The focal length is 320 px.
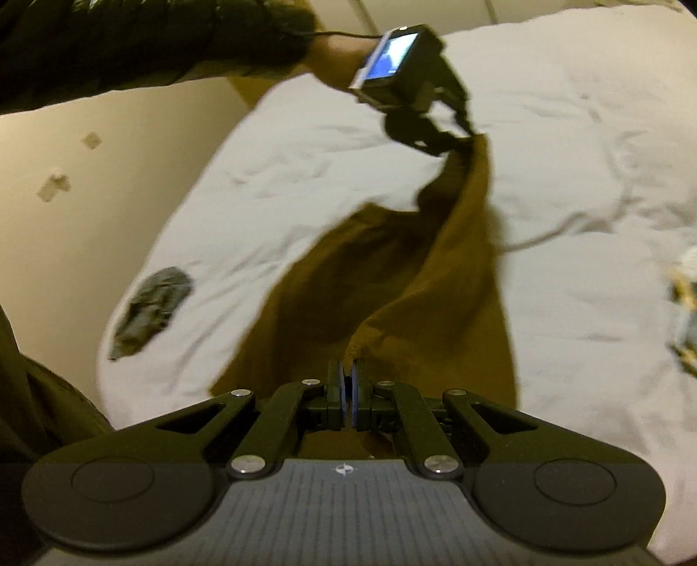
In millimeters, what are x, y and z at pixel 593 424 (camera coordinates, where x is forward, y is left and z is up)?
(225, -231, -118)

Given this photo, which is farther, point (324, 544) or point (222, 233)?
point (222, 233)

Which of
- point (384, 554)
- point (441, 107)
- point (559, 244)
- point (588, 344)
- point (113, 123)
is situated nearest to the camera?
point (384, 554)

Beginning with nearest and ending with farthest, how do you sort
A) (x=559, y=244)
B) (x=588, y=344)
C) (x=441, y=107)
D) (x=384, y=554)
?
(x=384, y=554), (x=588, y=344), (x=559, y=244), (x=441, y=107)

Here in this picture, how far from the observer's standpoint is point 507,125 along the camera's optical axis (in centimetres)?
47.0

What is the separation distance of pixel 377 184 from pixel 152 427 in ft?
1.760

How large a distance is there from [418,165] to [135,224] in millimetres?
1446

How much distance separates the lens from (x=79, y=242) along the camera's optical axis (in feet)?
3.520

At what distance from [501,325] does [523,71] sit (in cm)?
64.2

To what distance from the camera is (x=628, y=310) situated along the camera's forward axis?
26.2 cm

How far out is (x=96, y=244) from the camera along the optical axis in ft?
3.776

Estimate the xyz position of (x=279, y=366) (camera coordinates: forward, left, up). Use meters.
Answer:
(0.415, 0.091, -0.088)

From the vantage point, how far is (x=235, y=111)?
1915 millimetres

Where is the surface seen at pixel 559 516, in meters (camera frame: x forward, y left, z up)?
(0.037, -0.036, -0.037)

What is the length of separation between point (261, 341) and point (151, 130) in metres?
1.716

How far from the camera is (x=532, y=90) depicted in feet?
1.595

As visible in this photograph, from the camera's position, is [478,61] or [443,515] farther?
[478,61]

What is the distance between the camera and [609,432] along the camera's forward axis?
8.38 inches

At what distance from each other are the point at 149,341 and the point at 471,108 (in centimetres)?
80.3

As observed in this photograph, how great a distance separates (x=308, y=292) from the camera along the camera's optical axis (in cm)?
44.0

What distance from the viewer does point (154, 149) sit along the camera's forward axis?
4.702 feet

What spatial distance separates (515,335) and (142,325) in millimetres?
642

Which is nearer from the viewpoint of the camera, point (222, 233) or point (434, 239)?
point (434, 239)
